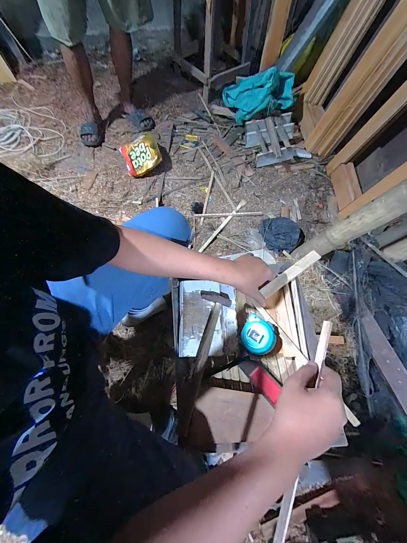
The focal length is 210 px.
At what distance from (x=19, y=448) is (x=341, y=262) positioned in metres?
0.984

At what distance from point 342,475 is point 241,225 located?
1001 millimetres

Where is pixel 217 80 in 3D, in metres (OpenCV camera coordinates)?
(0.094, -1.308, 1.416)

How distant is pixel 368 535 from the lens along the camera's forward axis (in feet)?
1.808

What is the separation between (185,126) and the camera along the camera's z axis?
137.9cm

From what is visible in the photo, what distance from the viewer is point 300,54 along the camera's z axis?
140.4 cm

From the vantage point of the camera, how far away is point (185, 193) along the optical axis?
3.759 feet

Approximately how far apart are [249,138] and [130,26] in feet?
2.453

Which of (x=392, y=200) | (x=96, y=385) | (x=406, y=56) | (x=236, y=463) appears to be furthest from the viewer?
(x=406, y=56)

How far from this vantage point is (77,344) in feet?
2.577

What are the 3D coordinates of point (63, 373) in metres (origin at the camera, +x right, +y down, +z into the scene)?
(-0.206, 0.150, 0.304)

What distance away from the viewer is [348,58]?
3.638 feet

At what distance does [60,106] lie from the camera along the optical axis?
135.6 centimetres

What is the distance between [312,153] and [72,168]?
1417 mm

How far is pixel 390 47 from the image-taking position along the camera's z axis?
0.859 meters

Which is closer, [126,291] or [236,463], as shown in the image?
[236,463]

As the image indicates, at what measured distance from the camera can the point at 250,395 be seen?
17.55 inches

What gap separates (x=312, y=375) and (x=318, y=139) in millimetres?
1412

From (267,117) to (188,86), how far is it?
2.866 ft

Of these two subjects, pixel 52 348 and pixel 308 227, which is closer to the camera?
pixel 52 348

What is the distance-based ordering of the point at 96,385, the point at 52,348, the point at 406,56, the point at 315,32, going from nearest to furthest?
the point at 52,348, the point at 96,385, the point at 406,56, the point at 315,32

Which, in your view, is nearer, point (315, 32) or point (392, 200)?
point (392, 200)

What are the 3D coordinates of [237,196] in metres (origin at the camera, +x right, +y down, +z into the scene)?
(0.189, -0.415, 1.140)
